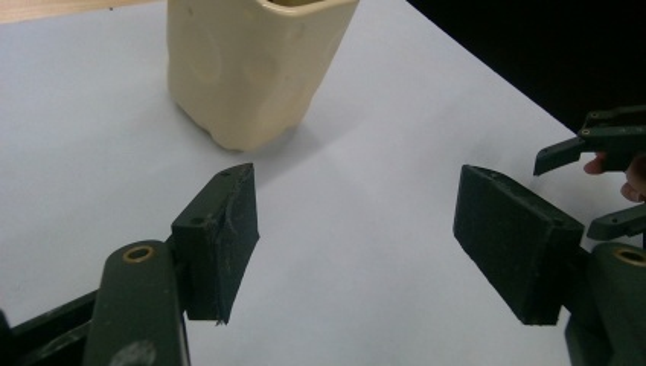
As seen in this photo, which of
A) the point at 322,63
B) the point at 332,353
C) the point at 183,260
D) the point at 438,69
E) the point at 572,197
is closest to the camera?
the point at 183,260

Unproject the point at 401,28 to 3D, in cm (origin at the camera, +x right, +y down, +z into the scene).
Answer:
(10.5, -20.8, 44.3)

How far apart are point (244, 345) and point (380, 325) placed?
8.0 cm

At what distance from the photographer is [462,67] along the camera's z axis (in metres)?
0.443

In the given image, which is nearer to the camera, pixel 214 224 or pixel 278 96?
pixel 214 224

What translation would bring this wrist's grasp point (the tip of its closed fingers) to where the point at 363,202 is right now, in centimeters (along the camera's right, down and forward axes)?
(2.0, 1.2, 13.5)

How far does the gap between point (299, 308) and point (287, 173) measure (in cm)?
9.3

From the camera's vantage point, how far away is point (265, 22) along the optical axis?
146 millimetres

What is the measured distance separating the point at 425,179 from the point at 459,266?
0.258 ft

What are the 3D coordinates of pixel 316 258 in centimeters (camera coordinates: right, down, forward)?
(-0.4, 4.7, 20.6)

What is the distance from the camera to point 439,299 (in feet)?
0.732

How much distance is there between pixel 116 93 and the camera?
0.723 ft

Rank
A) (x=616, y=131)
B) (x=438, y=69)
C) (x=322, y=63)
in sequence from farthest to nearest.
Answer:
(x=438, y=69) → (x=616, y=131) → (x=322, y=63)

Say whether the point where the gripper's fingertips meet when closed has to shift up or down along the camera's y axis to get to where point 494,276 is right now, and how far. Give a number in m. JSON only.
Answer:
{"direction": "down", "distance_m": 0.023}

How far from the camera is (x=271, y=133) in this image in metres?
0.228

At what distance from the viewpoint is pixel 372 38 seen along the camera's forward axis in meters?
0.397

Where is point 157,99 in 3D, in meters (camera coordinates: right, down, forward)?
(-0.116, -0.058, 0.230)

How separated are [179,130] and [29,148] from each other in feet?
0.257

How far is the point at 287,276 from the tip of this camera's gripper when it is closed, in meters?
0.101

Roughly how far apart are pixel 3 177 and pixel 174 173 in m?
0.079

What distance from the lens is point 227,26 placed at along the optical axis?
6.18 inches

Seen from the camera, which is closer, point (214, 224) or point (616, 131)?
point (214, 224)

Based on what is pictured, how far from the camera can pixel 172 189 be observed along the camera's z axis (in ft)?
0.646

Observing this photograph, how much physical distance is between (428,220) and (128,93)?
0.237 meters

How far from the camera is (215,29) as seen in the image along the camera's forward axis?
163mm

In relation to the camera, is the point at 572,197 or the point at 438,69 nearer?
the point at 572,197

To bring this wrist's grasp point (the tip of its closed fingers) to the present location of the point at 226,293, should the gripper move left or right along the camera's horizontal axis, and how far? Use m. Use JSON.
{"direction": "left", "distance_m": 0.033}
